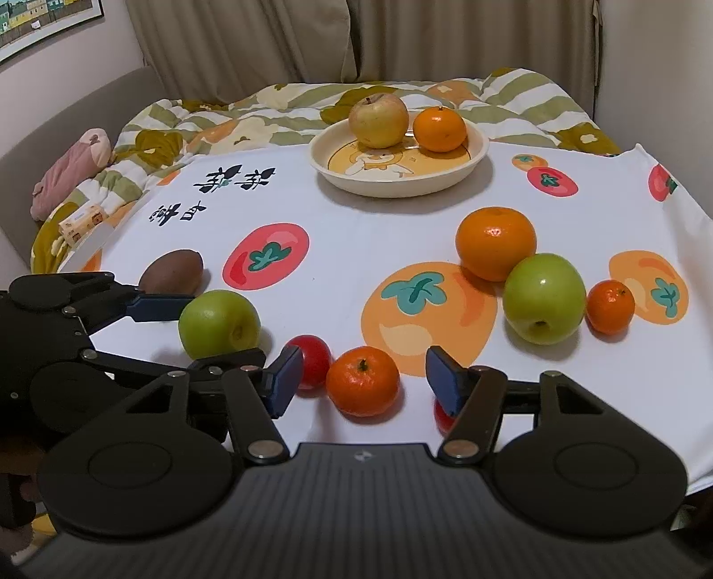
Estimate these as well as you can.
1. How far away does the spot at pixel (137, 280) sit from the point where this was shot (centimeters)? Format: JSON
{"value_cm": 29.1}
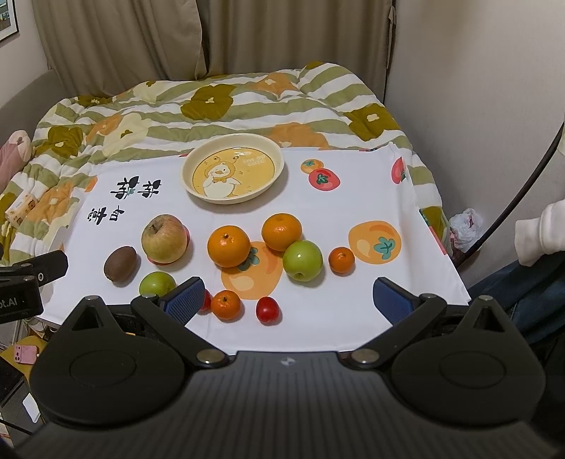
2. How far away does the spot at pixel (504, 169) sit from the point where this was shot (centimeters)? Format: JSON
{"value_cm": 59.0}
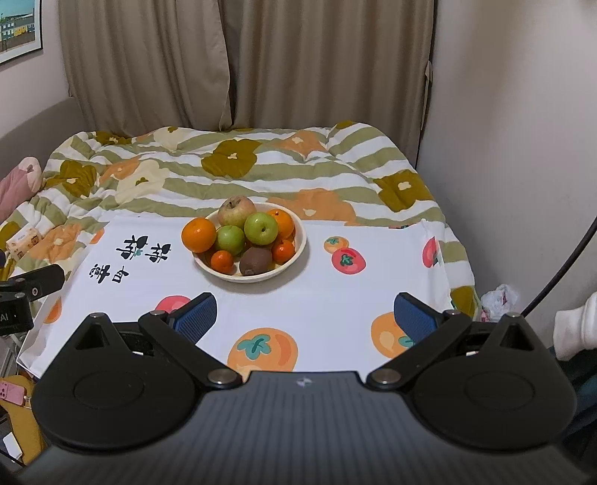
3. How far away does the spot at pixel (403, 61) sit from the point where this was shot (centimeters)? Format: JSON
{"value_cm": 119.6}
